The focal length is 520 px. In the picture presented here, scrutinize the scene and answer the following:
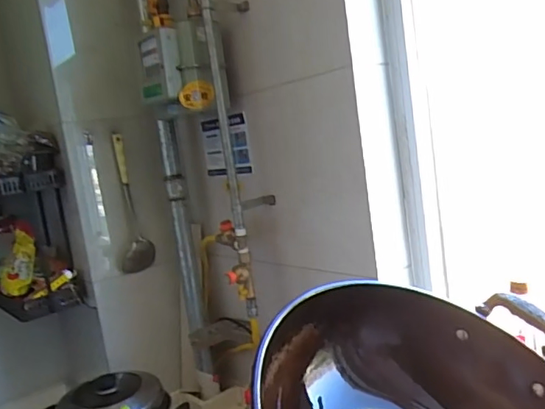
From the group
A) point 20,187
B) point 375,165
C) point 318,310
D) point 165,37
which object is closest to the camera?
point 318,310

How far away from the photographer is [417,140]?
1.009 m

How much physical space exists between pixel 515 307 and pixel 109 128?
1080 millimetres

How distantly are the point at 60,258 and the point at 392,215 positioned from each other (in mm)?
912

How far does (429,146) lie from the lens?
1015 mm

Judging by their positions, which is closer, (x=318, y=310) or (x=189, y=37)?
(x=318, y=310)

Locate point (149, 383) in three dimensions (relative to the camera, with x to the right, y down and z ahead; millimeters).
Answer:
(-279, 405, 1171)

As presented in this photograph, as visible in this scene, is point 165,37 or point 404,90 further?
point 165,37

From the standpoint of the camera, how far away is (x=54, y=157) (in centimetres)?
131.5

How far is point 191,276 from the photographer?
1364 millimetres

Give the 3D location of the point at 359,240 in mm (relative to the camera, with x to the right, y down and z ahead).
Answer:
(168, 69, 1005)

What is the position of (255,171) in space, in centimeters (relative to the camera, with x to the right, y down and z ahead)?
(-4.1, -7.9, 122.2)

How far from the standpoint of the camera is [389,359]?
0.459 m

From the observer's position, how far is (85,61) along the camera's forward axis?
1337 millimetres

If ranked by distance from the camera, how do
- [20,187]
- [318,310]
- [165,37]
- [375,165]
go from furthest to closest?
[20,187] > [165,37] > [375,165] > [318,310]

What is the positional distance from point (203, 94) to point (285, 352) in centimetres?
78.0

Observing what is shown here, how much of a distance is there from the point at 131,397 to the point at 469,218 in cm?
81.1

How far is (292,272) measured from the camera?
1166 mm

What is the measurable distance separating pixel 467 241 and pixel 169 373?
2.830 feet

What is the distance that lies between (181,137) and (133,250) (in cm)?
32.9

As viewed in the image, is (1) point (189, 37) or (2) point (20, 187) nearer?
(1) point (189, 37)

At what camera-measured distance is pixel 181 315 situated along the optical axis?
1419 millimetres

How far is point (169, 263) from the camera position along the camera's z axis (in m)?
1.433
